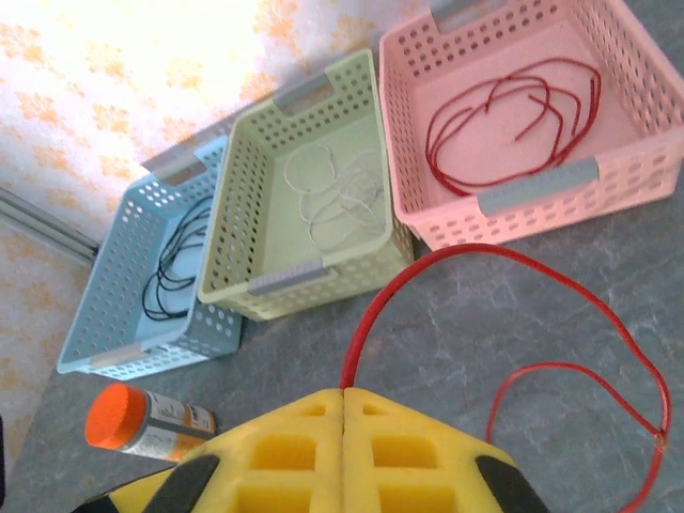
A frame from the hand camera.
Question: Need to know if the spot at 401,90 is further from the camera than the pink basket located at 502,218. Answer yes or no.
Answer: Yes.

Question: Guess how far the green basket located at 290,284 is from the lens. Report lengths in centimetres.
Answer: 37.2 centimetres.

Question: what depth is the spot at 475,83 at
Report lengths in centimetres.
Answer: 49.0 centimetres.

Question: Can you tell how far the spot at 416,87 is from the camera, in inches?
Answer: 21.0 inches.

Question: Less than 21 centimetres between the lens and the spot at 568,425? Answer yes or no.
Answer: No.

